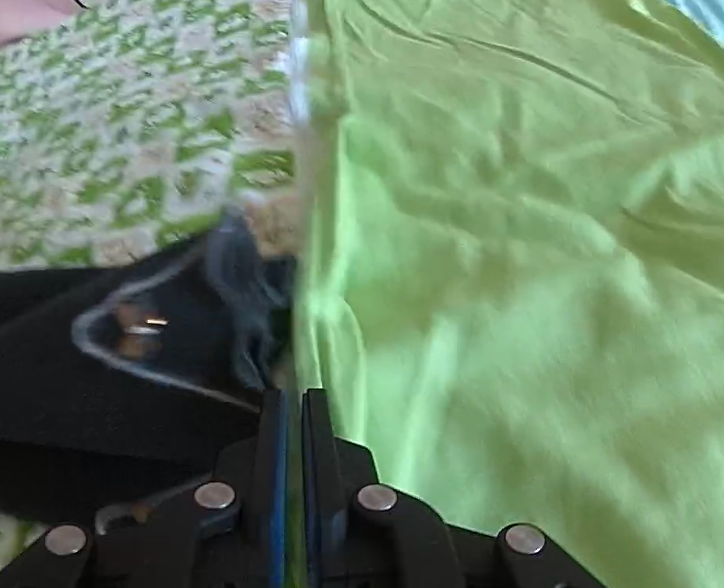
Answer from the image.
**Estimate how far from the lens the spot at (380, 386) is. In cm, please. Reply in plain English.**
The camera is 14.0 cm from the spot at (380, 386).

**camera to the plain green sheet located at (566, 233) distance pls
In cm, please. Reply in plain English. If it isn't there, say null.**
I'd say 18.2 cm.

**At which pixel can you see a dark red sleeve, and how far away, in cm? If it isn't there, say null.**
null

